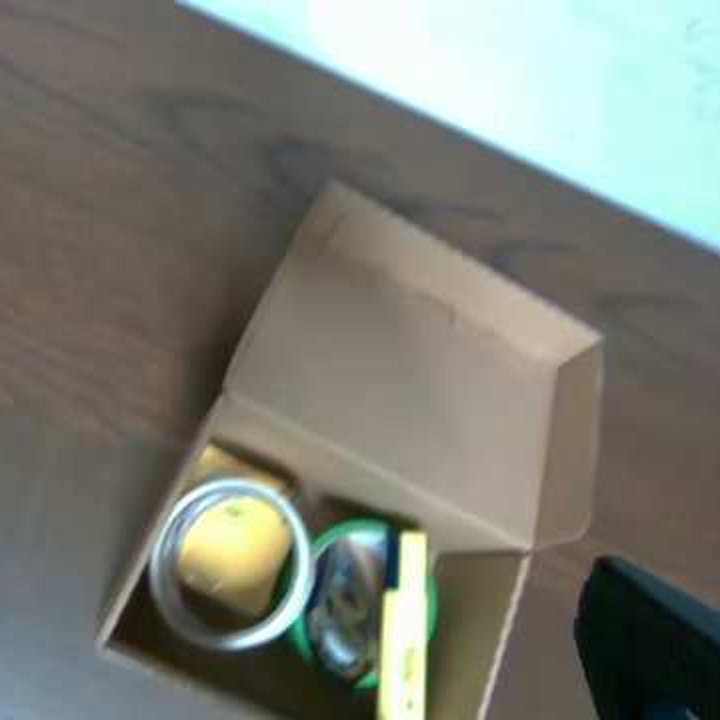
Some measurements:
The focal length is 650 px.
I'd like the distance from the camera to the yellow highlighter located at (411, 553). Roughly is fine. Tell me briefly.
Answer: 37 centimeters, roughly.
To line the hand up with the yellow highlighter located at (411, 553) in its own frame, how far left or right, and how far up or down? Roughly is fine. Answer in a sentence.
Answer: Go 8 centimeters to the right and 19 centimeters down.
